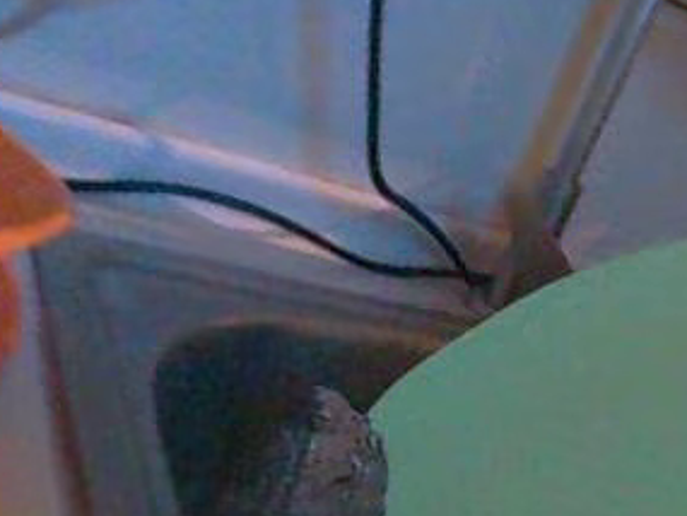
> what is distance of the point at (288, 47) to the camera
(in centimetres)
Around 52.3 centimetres
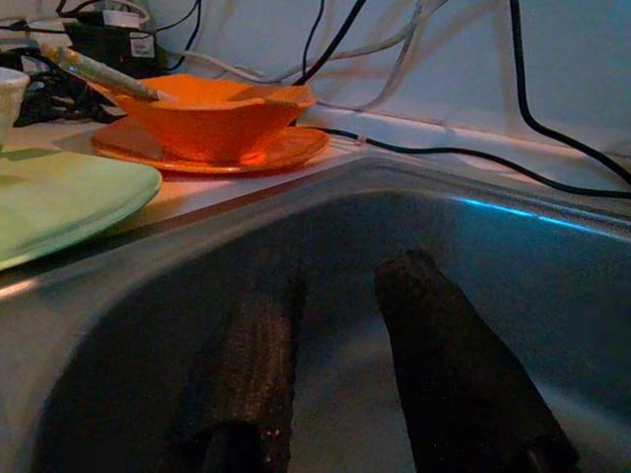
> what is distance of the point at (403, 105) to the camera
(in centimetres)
Around 47.2 centimetres
